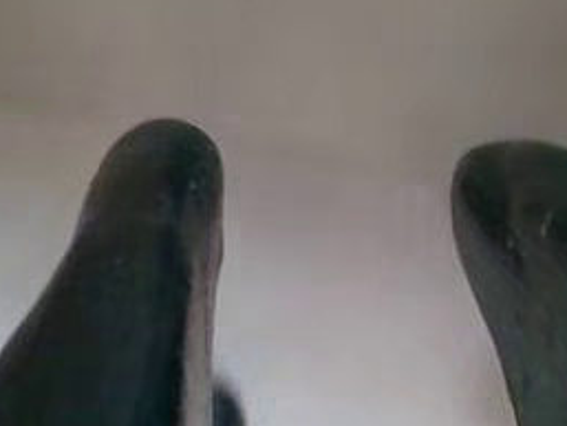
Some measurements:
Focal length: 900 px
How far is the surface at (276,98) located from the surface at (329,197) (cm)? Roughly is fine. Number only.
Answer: 8
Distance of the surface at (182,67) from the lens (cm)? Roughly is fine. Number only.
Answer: 65
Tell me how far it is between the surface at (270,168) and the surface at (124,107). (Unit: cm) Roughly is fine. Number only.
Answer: 12
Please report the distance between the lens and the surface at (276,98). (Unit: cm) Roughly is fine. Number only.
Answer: 65
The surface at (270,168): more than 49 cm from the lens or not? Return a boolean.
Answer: True
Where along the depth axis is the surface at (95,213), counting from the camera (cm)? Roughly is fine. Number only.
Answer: 8
